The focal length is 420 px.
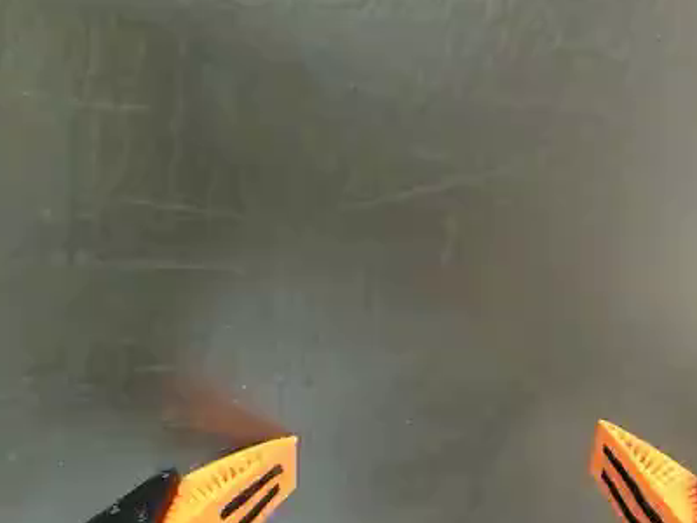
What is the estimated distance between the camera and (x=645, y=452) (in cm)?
12.6

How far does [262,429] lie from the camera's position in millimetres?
159

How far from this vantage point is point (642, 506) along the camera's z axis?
114 mm

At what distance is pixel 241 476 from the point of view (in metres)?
0.144

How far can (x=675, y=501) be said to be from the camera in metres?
0.101
